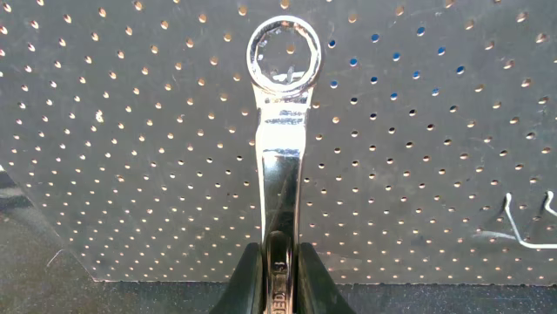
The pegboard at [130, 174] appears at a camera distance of 25.4 centimetres.
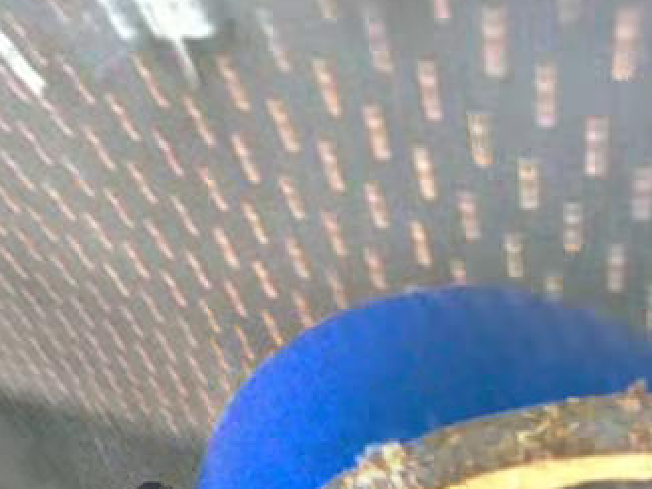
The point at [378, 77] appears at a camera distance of 16.3 centimetres.
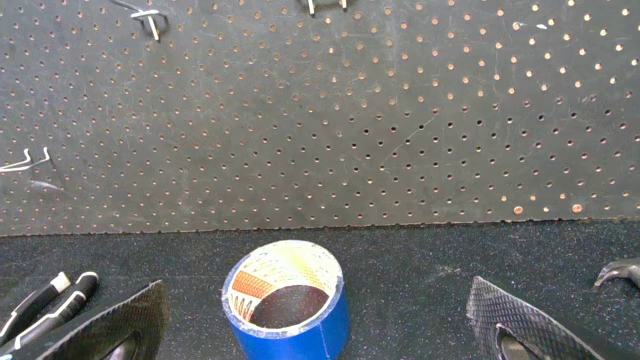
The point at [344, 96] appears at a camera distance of 30.1 centimetres.
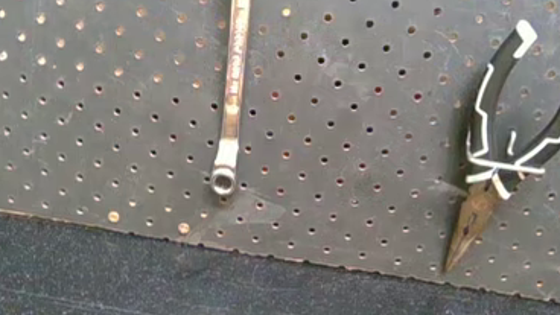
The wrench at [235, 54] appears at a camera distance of 31.4 centimetres.
